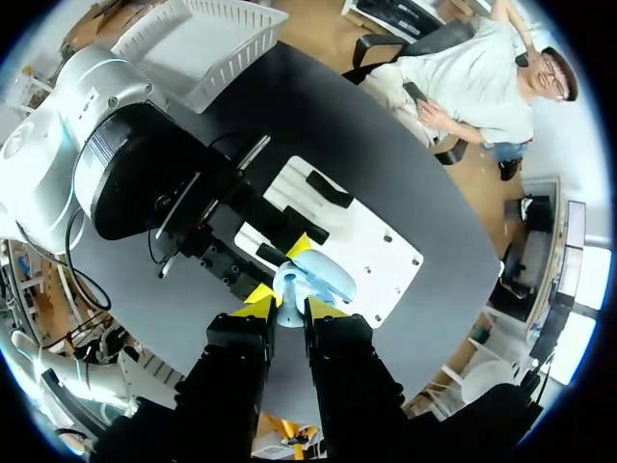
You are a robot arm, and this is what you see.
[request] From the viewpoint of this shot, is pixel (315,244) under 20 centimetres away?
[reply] no
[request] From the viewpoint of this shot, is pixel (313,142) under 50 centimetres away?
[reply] yes
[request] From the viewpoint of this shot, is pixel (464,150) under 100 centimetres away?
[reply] yes
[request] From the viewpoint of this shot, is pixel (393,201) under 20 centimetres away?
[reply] no
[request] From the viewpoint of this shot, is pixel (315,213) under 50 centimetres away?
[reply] yes
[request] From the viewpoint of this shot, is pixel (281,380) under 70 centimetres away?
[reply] yes
